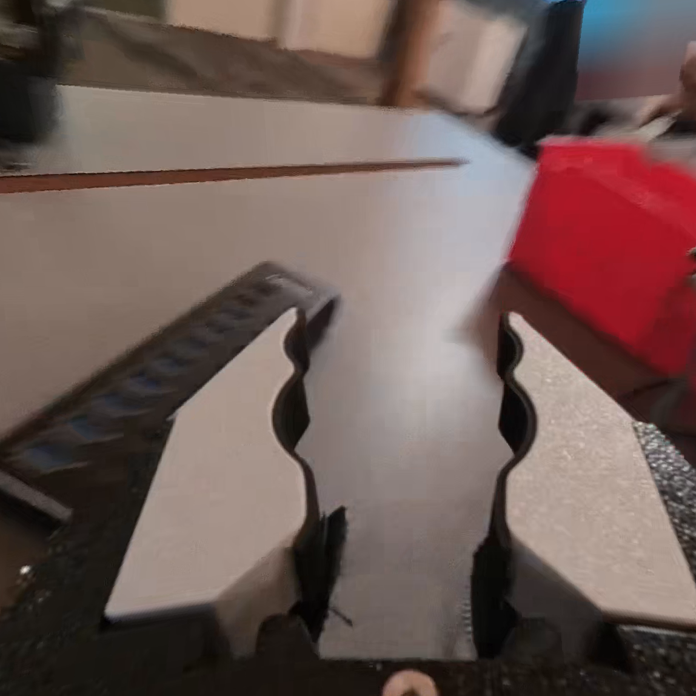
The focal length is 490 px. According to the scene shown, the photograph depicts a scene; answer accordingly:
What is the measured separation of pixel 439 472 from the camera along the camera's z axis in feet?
0.739

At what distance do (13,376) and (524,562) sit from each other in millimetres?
219

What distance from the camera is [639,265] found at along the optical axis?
0.324 meters

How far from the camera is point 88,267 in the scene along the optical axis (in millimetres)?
281

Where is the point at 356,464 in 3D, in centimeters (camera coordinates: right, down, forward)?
(0.6, 5.3, 21.9)

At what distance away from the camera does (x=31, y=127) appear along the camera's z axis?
1.175 ft

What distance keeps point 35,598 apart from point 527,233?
0.392 m

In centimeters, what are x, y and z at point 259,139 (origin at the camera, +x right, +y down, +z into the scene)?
(-7.9, -19.9, 49.0)

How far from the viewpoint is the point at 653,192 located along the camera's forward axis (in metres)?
0.472

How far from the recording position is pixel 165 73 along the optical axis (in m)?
2.850

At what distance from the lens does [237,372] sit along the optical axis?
0.354ft

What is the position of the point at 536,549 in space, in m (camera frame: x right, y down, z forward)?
(0.027, 0.029, 0.065)

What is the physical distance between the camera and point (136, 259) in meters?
0.295

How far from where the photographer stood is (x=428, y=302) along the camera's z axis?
340 millimetres

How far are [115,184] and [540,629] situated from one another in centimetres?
37.7
